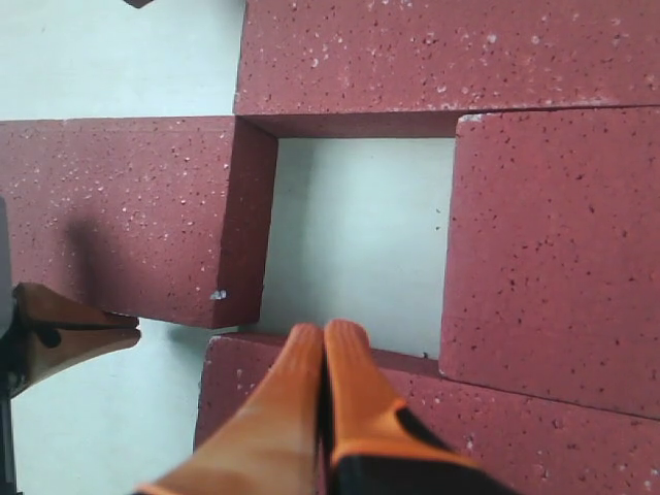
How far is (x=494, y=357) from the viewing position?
0.708ft

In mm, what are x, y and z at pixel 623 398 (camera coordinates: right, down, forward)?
(112, 65, 196)

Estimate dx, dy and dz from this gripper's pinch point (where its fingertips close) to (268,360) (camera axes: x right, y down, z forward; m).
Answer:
(-0.030, 0.037, 0.142)

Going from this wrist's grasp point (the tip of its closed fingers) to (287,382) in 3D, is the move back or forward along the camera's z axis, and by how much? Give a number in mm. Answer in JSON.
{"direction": "back", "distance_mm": 32}

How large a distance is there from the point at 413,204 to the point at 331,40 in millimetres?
97

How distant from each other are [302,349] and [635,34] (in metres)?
0.195

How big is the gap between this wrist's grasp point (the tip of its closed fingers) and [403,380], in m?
0.121

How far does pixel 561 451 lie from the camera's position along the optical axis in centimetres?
20.2

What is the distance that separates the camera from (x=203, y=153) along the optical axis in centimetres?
29.1

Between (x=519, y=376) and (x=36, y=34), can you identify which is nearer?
(x=519, y=376)

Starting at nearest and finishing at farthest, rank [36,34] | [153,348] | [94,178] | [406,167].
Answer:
1. [406,167]
2. [94,178]
3. [153,348]
4. [36,34]

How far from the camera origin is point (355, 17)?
261 mm

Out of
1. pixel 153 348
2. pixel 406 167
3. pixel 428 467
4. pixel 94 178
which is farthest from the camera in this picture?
pixel 153 348

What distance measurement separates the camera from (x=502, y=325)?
0.215 m

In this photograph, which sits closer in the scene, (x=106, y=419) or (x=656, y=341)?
(x=656, y=341)

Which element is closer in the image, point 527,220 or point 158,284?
point 527,220

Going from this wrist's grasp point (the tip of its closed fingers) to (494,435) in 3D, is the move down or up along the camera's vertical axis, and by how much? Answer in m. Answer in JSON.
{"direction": "down", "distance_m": 0.055}

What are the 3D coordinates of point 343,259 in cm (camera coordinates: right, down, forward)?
(0.9, 1.9, 29.7)

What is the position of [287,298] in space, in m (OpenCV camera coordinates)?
(-0.025, 0.043, 0.309)

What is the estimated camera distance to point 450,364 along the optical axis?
0.731 ft

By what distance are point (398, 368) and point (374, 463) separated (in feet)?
0.582

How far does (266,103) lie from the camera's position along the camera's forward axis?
0.279m

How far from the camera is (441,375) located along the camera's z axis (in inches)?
9.03

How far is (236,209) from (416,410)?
143 millimetres

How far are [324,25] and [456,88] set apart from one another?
0.266 feet

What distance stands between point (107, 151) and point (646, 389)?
0.308 meters

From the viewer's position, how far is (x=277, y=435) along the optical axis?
7.2cm
